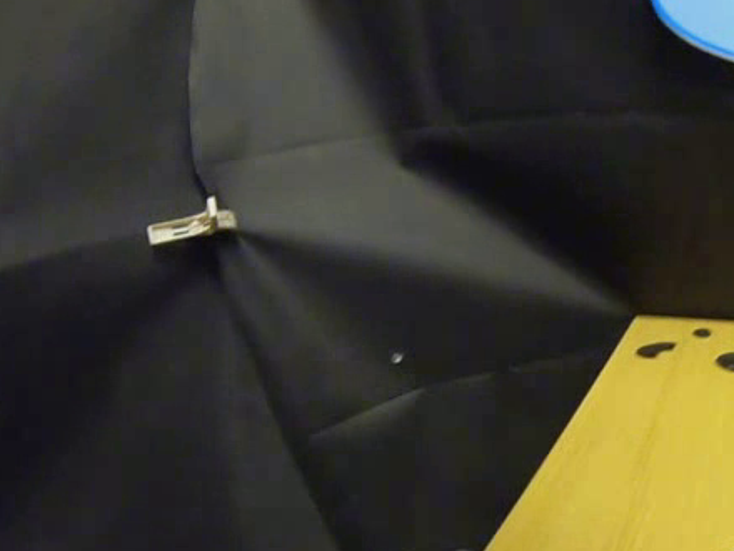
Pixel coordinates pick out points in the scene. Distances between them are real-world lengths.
Measure the straight-line distance from the spot at (211, 386) to the spot at (694, 75). Answer: 60.4 centimetres
Which is farther away in this picture, the spot at (434, 197) or the spot at (694, 75)? Answer: the spot at (434, 197)
Give me the depth of the spot at (659, 328). Answer: 54.6 centimetres
i need the depth for the spot at (122, 338) Answer: 50.0 centimetres
Calculate the distance from the spot at (659, 328) to the spot at (256, 49). Answer: 60.5 centimetres
Checking: how far is the spot at (256, 49) from my camera right now? Answer: 57.2 centimetres
